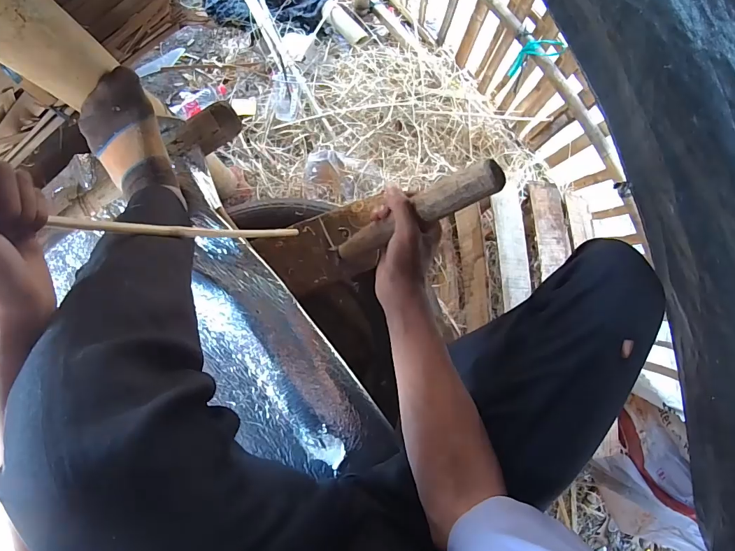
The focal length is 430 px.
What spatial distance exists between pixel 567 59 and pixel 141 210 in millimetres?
948

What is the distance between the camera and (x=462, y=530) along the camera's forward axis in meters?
0.313

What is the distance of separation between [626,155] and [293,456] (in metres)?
0.704

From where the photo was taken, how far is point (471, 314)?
869mm

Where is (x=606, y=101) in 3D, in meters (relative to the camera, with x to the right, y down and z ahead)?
(0.408, -0.290, 0.591)

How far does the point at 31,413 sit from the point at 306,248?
22.83 inches

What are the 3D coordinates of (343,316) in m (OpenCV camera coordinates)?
(-0.046, 0.078, 0.806)

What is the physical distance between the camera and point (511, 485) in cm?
35.5

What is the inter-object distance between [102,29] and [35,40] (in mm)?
165

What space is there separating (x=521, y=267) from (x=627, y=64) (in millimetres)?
493

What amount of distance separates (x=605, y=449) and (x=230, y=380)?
0.850m

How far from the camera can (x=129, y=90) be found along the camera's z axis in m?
0.408

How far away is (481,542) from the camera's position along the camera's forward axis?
28.6 centimetres

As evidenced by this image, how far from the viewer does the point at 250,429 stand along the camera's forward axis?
1.724 ft

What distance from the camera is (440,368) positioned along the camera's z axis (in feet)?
1.334

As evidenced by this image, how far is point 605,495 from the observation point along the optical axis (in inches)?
41.57

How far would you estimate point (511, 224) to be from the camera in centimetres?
87.9

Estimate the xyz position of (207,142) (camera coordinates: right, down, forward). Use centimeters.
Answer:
(-21.9, -19.5, 56.1)
